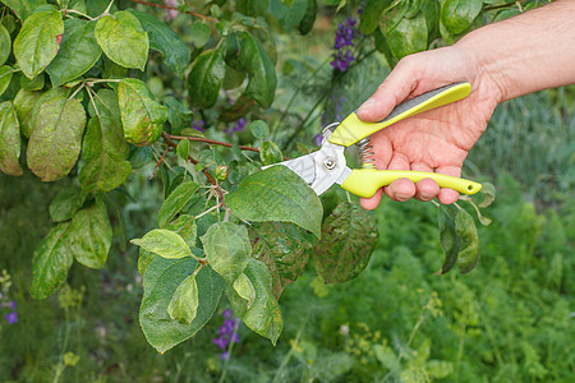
<question>dist the yellow shear handle seen at (398,114) to the sunlit leaf seen at (105,147)?
1: 75.3 centimetres 2: 36.9 centimetres 3: 52.7 centimetres 4: 25.8 centimetres</question>
<answer>4</answer>
<question>How far is the yellow shear handle seen at (398,114) from me, looking through this camera?
1: 107.4 centimetres 2: 73.7 centimetres 3: 50.5 centimetres</question>
<answer>2</answer>
<question>depth from camera for the spot at pixel (65,245)
1: 34.2 centimetres 2: 72.6 centimetres</question>
<answer>2</answer>
<question>What's the camera depth reading for the spot at pixel (406,21)?
1: 71.9 centimetres 2: 32.8 centimetres</question>
<answer>1</answer>
